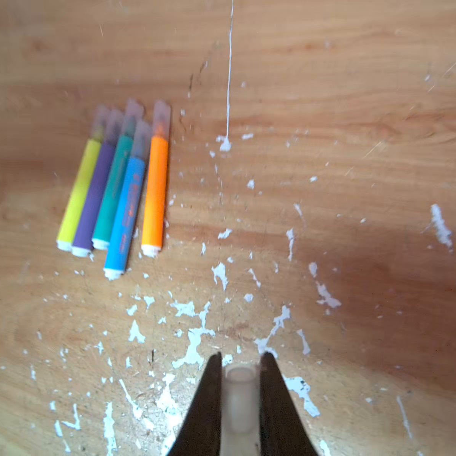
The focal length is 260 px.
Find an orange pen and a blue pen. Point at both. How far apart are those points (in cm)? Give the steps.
Orange pen: at (152, 236), depth ≈ 20.6 cm
Blue pen: at (124, 222), depth ≈ 21.5 cm
Difference in the image plane ≈ 2.8 cm
Depth difference = 21.5 − 20.6 = 0.9 cm
Total distance = √(difference in the image plane² + depth difference²) = √(2.8² + 0.9²) = 2.9 cm
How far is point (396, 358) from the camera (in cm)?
16.2
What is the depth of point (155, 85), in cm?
26.5
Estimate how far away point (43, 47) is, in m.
0.320
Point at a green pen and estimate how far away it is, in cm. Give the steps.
Pixel: (134, 110)
Opposite edges: (98, 249), (137, 102)
Span in the image = √((137 − 98)² + (249 − 102)²) = 152 px
True span ≈ 13.7 cm
Distance = focal length × true span / span in the image = 260 × 13.7 / 152 = 23.4 cm
